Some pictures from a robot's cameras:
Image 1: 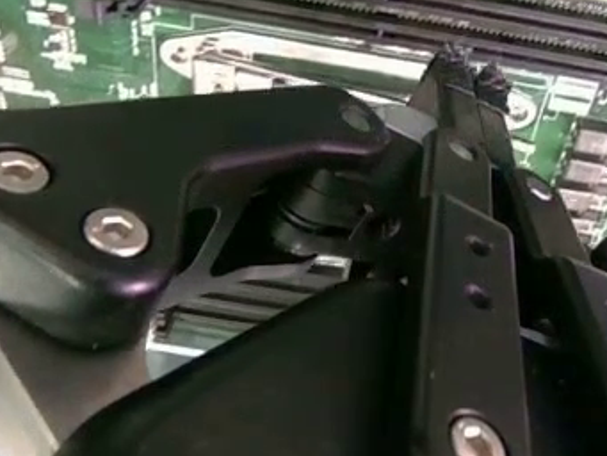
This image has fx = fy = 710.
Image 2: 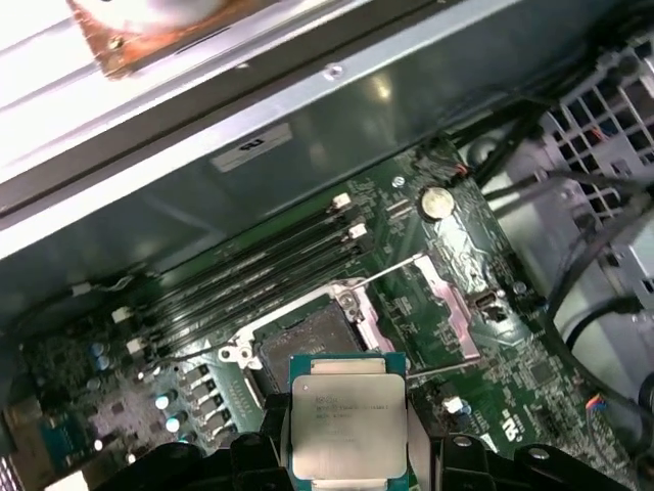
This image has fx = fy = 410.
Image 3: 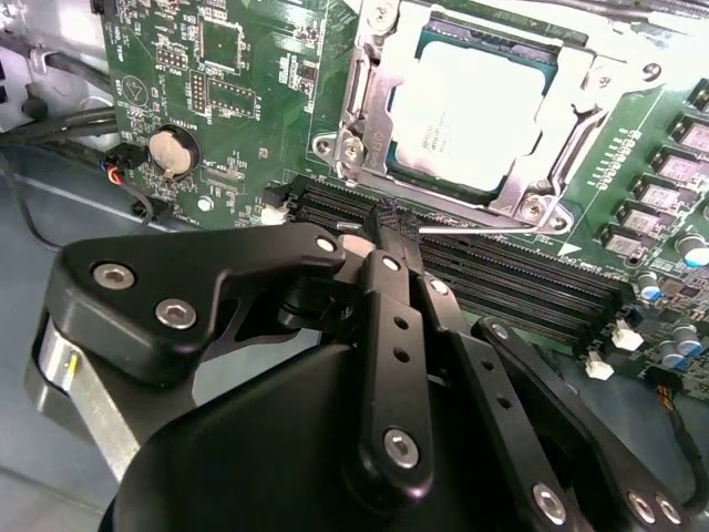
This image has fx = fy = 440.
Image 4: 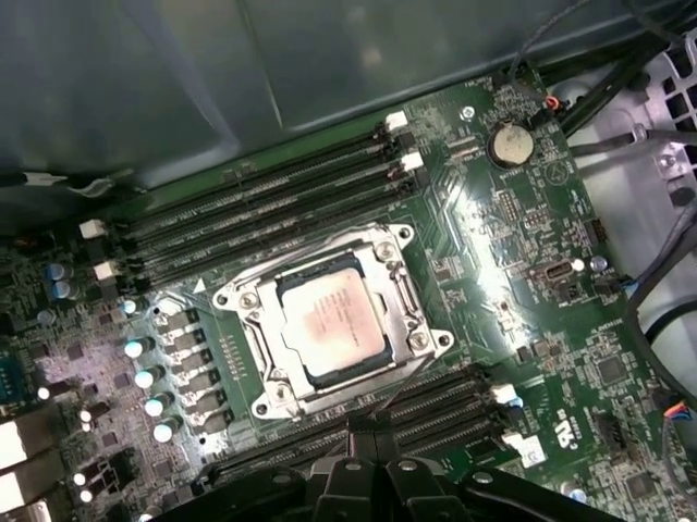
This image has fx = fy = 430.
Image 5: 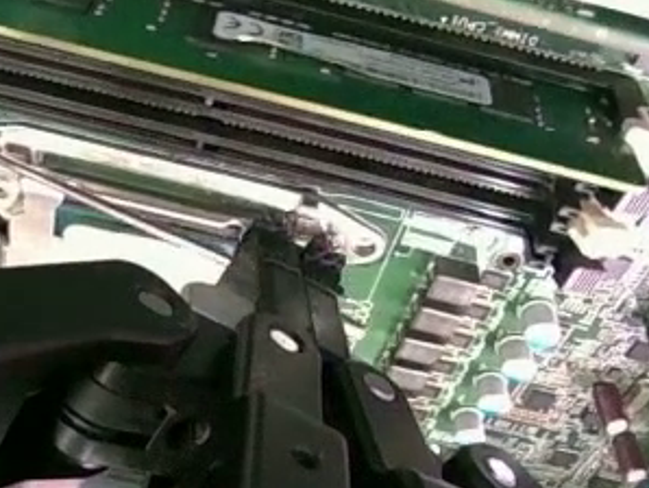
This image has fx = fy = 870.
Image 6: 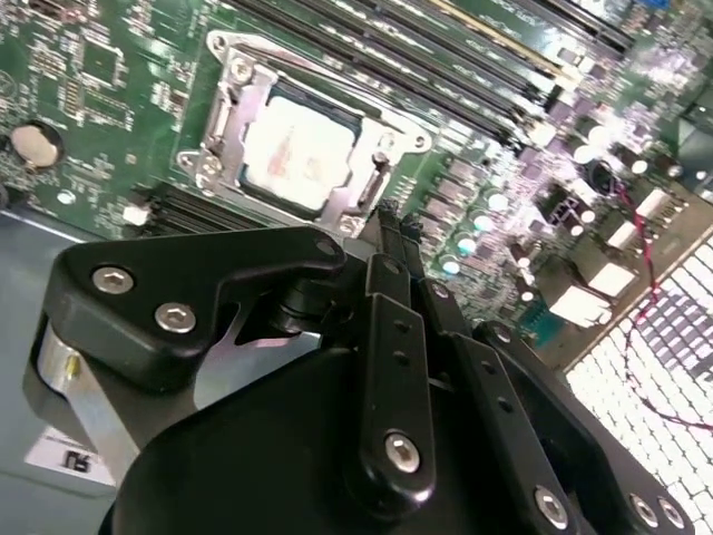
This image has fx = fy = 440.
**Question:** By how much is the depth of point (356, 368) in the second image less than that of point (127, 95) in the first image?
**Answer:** 5.1 cm.

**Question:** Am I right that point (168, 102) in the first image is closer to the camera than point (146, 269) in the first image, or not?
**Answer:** No.

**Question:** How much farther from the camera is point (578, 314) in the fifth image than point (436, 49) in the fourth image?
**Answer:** 2.9 cm.

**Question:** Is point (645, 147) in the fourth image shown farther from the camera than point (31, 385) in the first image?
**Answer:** Yes.

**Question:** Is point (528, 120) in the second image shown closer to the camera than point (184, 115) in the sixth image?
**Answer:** No.

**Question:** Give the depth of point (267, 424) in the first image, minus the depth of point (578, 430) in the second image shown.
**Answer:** -17.8 cm.

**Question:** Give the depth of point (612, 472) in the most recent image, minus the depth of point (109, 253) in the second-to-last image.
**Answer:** -11.1 cm.

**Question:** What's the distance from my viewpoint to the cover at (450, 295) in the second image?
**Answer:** Around 25.3 cm.

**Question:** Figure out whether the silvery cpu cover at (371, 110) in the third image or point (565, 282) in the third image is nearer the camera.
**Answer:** The silvery cpu cover at (371, 110) in the third image.

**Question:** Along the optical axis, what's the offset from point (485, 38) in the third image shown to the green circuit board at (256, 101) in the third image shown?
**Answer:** Around 3.9 cm.

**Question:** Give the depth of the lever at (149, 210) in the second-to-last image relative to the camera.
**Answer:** Around 18.7 cm.

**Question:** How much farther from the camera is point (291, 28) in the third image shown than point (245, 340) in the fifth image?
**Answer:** 3.2 cm.

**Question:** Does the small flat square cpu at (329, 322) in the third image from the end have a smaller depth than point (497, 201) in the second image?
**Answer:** Yes.

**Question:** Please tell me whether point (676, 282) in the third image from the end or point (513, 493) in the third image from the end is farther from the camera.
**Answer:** Point (676, 282) in the third image from the end.

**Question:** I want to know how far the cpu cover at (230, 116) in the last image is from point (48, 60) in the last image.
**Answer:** Around 8.1 cm.

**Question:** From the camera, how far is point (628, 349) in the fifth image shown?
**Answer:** Around 21.5 cm.

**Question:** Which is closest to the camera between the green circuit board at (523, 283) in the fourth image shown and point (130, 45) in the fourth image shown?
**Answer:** Point (130, 45) in the fourth image shown.

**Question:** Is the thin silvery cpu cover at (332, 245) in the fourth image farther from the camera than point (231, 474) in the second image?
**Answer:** Yes.

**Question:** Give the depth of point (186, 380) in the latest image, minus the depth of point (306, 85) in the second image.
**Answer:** -3.9 cm.

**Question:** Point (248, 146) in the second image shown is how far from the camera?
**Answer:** Around 14.6 cm.

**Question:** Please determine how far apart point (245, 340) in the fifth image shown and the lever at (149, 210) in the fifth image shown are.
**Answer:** Around 7.7 cm.

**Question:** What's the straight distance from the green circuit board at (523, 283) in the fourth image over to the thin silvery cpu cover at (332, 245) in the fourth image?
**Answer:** Around 9.7 cm.

